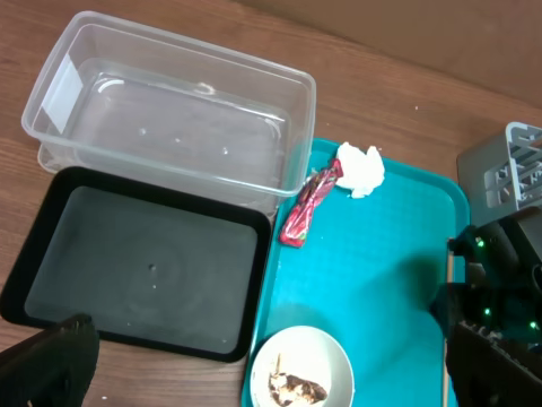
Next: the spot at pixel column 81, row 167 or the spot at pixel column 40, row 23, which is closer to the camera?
The spot at pixel column 81, row 167 is the nearer one.
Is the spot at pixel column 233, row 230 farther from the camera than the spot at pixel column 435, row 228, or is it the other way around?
The spot at pixel column 435, row 228, it's more distant.
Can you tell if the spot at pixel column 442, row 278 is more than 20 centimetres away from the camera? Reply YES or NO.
YES
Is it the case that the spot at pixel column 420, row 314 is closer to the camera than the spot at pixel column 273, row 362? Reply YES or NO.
NO
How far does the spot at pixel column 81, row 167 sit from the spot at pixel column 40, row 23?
27.3 centimetres
